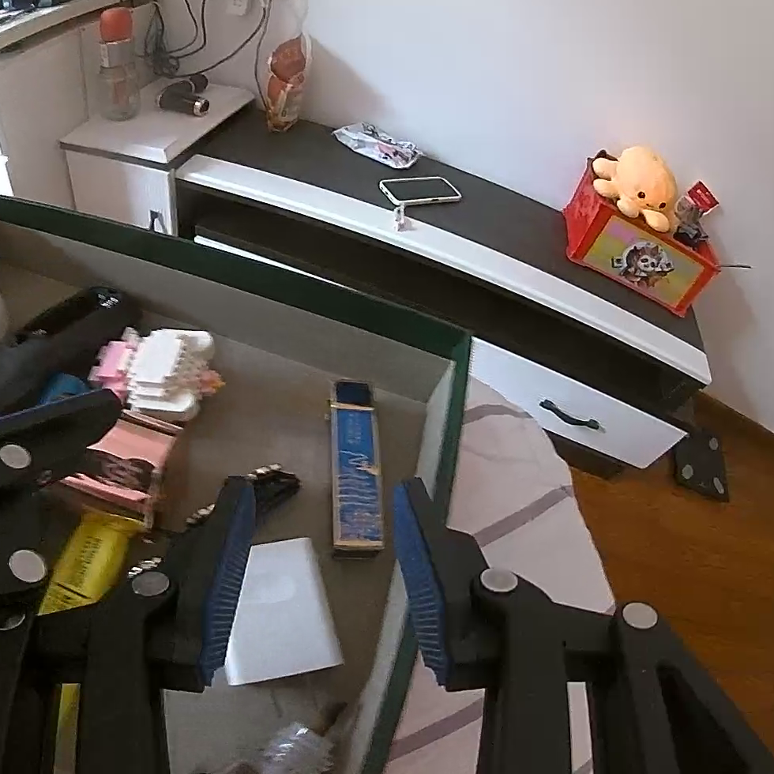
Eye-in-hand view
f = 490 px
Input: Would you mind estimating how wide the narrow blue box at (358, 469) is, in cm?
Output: 2.1 centimetres.
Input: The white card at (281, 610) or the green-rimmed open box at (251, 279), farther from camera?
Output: The green-rimmed open box.
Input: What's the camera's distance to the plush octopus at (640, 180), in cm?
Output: 72.3 centimetres.
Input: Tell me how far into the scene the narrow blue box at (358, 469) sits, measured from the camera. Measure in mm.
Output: 197 millimetres.
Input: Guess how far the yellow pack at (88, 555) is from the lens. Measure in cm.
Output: 15.9 centimetres.
